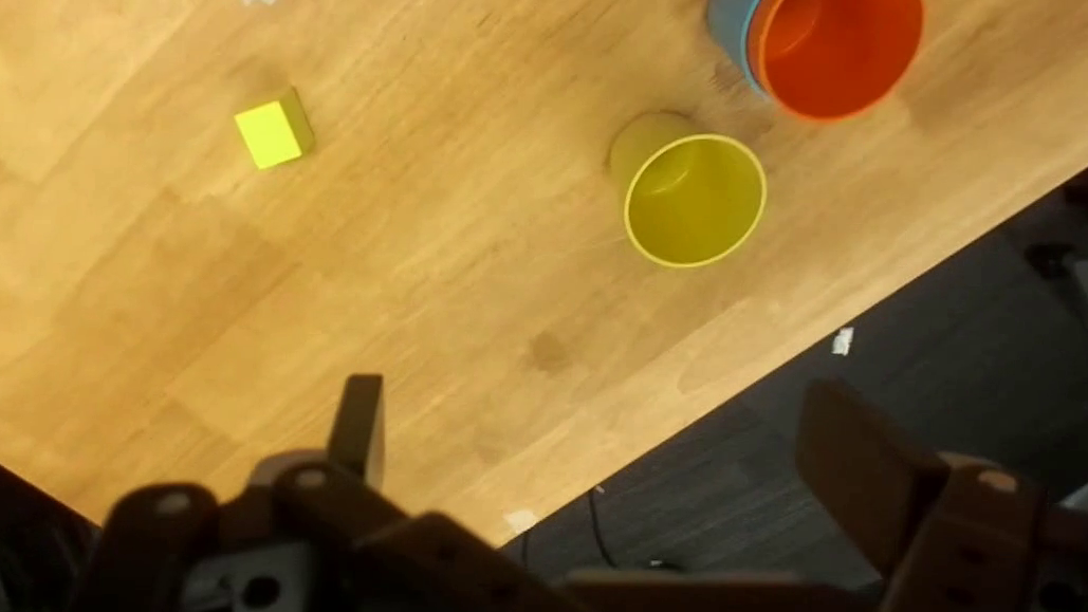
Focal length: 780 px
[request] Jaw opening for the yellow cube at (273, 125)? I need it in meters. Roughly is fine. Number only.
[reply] 0.04
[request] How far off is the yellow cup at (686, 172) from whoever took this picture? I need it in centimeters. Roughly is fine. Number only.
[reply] 49
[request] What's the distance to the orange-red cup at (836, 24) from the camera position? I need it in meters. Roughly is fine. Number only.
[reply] 0.41
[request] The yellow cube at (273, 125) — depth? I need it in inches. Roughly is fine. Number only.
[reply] 18
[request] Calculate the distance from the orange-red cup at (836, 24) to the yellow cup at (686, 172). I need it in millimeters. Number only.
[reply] 116
